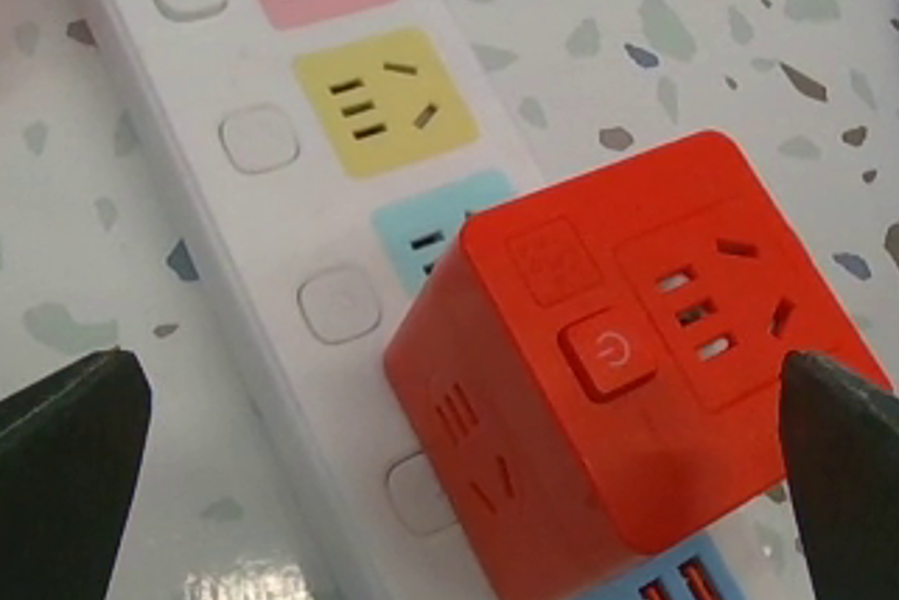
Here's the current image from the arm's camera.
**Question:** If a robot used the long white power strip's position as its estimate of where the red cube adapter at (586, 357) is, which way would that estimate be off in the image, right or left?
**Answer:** left

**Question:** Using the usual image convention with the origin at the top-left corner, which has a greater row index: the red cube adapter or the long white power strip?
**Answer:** the red cube adapter

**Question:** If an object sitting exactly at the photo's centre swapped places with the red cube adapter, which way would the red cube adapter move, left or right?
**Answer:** left

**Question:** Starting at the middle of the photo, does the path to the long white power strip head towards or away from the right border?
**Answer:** away from

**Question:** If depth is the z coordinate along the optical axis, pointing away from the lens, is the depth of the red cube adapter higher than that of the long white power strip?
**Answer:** no

